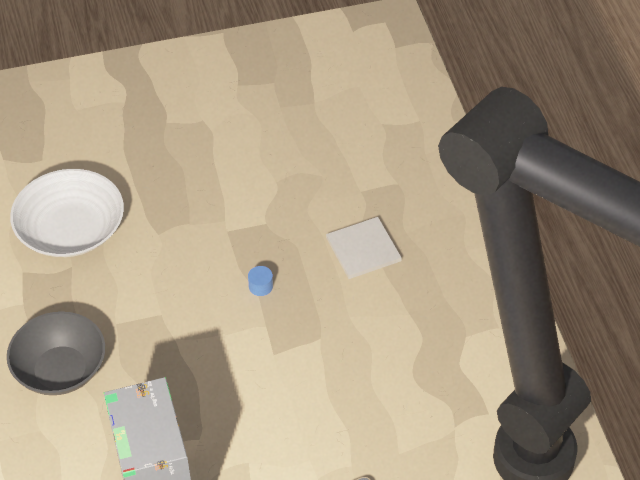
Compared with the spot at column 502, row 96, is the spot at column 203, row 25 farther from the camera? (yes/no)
Yes

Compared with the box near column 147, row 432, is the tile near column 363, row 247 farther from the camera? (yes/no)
Yes

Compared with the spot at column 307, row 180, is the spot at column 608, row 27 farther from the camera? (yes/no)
Yes

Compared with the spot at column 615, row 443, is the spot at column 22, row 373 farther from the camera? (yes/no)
No

